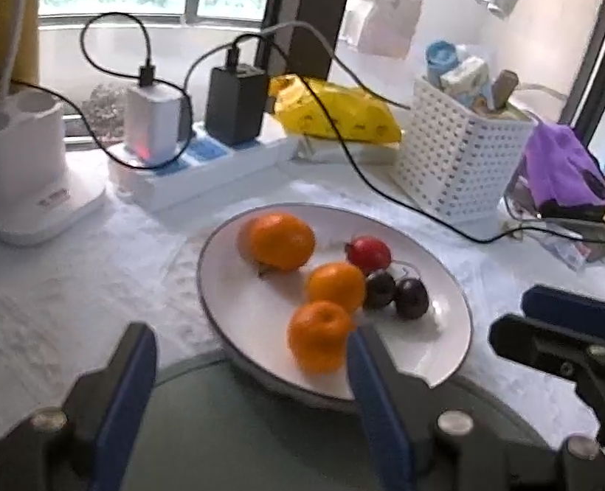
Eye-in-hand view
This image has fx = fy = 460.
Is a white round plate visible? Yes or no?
Yes.
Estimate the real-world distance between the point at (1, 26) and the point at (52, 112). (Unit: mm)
81 mm.
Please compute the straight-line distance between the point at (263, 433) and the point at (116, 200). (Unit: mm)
220 mm.
